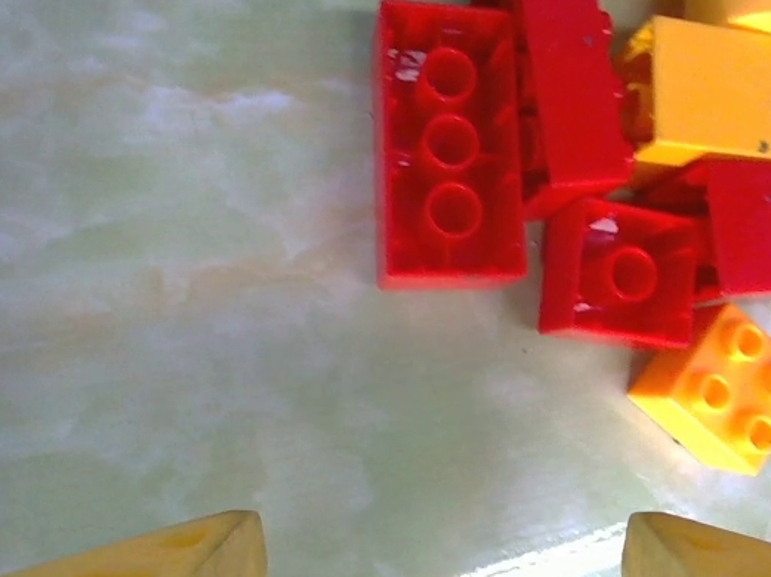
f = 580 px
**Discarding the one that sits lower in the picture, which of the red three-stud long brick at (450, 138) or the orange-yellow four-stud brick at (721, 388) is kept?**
the red three-stud long brick

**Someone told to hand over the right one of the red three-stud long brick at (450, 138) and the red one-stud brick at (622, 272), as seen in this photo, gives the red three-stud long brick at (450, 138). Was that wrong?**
yes

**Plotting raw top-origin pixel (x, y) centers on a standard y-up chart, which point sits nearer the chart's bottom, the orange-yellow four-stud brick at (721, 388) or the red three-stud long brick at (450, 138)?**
the red three-stud long brick

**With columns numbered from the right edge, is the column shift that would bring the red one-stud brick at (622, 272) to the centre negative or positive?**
positive

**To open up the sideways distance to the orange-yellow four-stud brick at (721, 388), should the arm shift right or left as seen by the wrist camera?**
left

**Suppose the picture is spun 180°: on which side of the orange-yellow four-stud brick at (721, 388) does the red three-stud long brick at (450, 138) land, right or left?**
right

